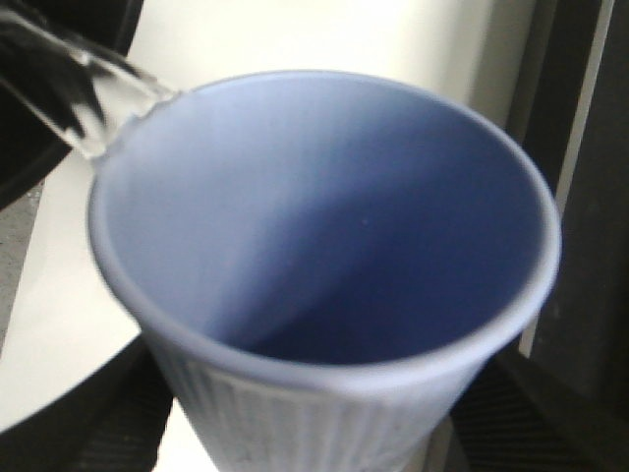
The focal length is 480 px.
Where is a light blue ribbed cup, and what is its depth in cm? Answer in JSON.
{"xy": [321, 243], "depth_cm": 14.4}
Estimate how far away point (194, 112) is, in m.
0.116
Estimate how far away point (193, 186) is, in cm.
12.2
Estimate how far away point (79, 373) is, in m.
0.349
